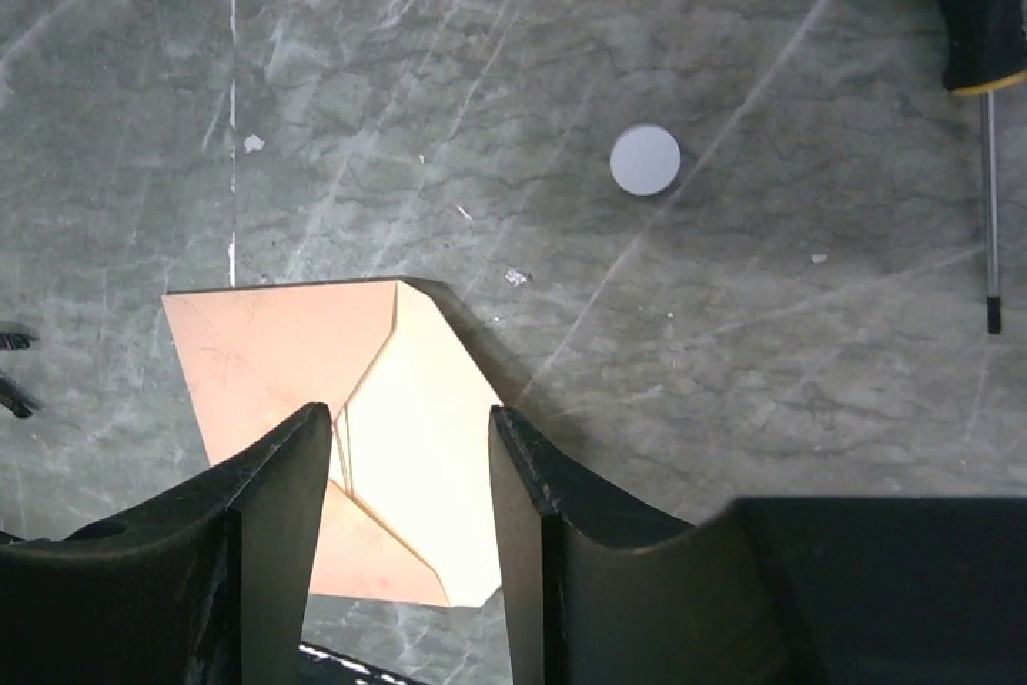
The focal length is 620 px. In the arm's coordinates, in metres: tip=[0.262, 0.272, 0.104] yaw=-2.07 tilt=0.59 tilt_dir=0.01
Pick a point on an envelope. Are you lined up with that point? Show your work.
Envelope: pixel (348, 346)
Where the gripper would land: (496, 303)
Gap right in the image ≈ -0.060 m
Gap up in the image ≈ -0.023 m
Image right, in the arm's axes = (cos(yaw), sin(yaw)) = (cos(-2.07), sin(-2.07)) = (-0.479, -0.878)
Image up, in the arm's axes = (-sin(yaw), cos(yaw)) = (0.878, -0.479)
Move = gap right * image right + gap up * image up = -0.060 * (-0.479, -0.878) + (-0.023) * (0.878, -0.479) = (0.009, 0.064) m
Target = tip + move = (0.262, 0.272) + (0.009, 0.064) = (0.271, 0.336) m
Distance to move = sqrt(0.009^2 + 0.064^2) = 0.065 m
Lined up (within 0.02 m)? 0.065 >= 0.02, so no
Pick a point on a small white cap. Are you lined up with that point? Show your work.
Small white cap: pixel (646, 157)
Where the gripper would land: (496, 303)
Gap right in the image ≈ 0.047 m
Gap up in the image ≈ 0.055 m
Image right, in the arm's axes = (cos(yaw), sin(yaw)) = (cos(-2.07), sin(-2.07)) = (-0.479, -0.878)
Image up, in the arm's axes = (-sin(yaw), cos(yaw)) = (0.878, -0.479)
Move = gap right * image right + gap up * image up = 0.047 * (-0.479, -0.878) + 0.055 * (0.878, -0.479) = (0.026, -0.068) m
Target = tip + move = (0.262, 0.272) + (0.026, -0.068) = (0.288, 0.204) m
Distance to move = sqrt(0.026^2 + (-0.068)^2) = 0.073 m
Lined up (within 0.02 m)? 0.073 >= 0.02, so no
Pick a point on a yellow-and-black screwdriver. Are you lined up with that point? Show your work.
Yellow-and-black screwdriver: pixel (987, 43)
Where the gripper would land: (496, 303)
Gap right in the image ≈ 0.126 m
Gap up in the image ≈ 0.085 m
Image right, in the arm's axes = (cos(yaw), sin(yaw)) = (cos(-2.07), sin(-2.07)) = (-0.479, -0.878)
Image up, in the arm's axes = (-sin(yaw), cos(yaw)) = (0.878, -0.479)
Move = gap right * image right + gap up * image up = 0.126 * (-0.479, -0.878) + 0.085 * (0.878, -0.479) = (0.014, -0.151) m
Target = tip + move = (0.262, 0.272) + (0.014, -0.151) = (0.276, 0.121) m
Distance to move = sqrt(0.014^2 + (-0.151)^2) = 0.152 m
Lined up (within 0.02 m)? 0.152 >= 0.02, so no
